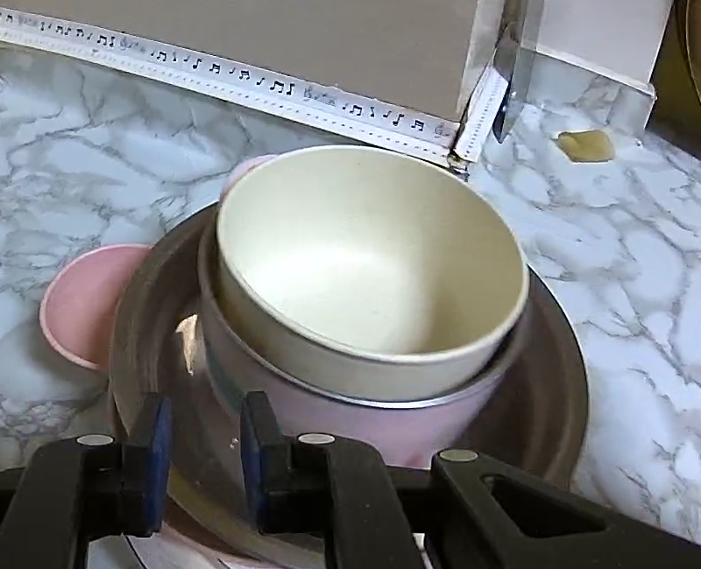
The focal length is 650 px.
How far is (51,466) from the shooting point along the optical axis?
3.36 inches

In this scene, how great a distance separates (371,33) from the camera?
39.5 cm

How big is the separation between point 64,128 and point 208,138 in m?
0.128

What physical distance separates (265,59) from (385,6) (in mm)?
100

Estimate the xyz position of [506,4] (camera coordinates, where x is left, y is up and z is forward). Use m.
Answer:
(-0.136, 0.222, 0.492)

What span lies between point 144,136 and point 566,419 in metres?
0.387

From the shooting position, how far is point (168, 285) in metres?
0.271

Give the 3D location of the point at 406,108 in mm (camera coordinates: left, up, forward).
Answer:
(-39, 114, 423)

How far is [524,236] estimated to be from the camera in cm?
47.1

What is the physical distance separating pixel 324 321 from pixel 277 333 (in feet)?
0.259

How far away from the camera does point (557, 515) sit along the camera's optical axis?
85 mm

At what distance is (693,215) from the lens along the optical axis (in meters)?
0.535

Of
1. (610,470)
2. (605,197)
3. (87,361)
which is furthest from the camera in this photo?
(605,197)

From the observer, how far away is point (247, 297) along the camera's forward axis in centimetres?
20.5

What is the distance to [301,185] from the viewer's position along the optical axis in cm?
27.6

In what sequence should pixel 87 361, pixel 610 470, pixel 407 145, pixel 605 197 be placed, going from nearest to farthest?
pixel 87 361 → pixel 610 470 → pixel 407 145 → pixel 605 197

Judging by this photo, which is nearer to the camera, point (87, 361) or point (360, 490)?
point (360, 490)

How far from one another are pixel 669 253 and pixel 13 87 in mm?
584

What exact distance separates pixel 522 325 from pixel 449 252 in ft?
0.192

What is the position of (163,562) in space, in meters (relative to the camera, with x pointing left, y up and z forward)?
(0.070, -0.113, 0.240)

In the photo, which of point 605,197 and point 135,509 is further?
point 605,197

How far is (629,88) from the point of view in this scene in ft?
1.898

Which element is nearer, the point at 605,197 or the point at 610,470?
the point at 610,470
